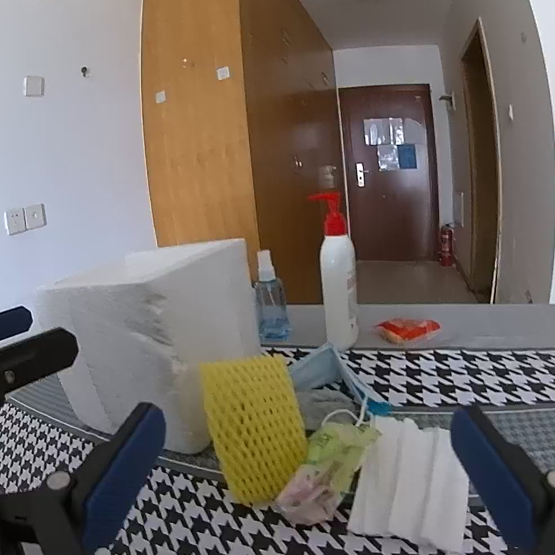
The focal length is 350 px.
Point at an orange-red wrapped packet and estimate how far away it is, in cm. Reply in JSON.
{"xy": [408, 331], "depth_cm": 43.4}
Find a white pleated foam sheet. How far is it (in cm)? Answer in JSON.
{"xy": [411, 487], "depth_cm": 21.6}
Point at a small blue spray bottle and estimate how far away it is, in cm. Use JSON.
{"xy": [270, 301], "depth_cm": 48.5}
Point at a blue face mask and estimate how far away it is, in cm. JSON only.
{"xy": [329, 372], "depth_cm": 37.4}
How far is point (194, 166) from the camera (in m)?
1.463
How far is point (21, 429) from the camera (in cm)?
29.8
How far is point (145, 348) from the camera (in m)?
0.247
